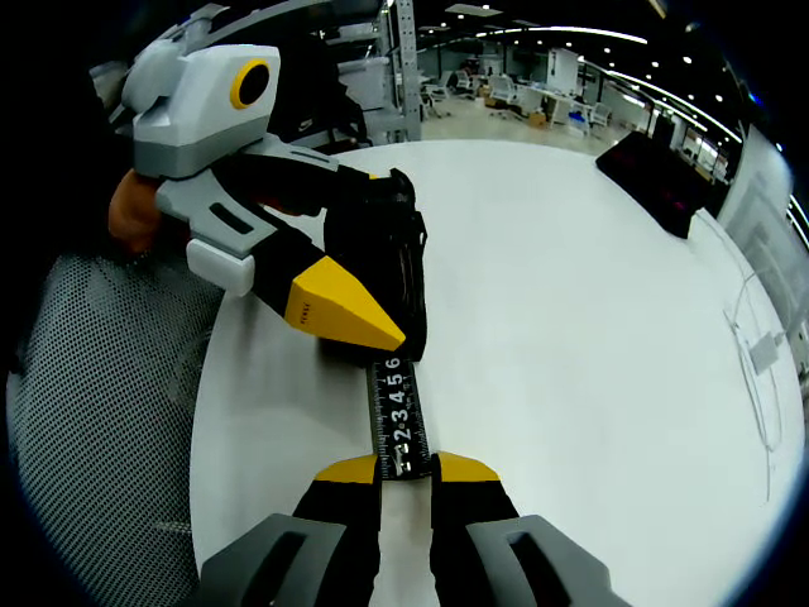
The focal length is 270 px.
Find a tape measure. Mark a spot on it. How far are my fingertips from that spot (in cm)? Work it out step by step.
Where the fingertips would meet: pixel (414, 443), depth ~ 12.5 cm
Tape measure: pixel (397, 420), depth ~ 11.4 cm
Ahead = object depth - fingertip depth = 11.4 - 12.5 = -1.1 cm
Right of the fingertips ~ -0.8 cm
Down from the fingertips ~ -1.7 cm
Total distance = sqrt(ahead**2 + right**2 + down**2) = sqrt((-1.1)**2 + (-0.8)**2 + (-1.7)**2) = 2.2 cm
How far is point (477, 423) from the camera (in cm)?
13.4
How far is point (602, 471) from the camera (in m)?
0.11
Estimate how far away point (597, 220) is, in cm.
22.8
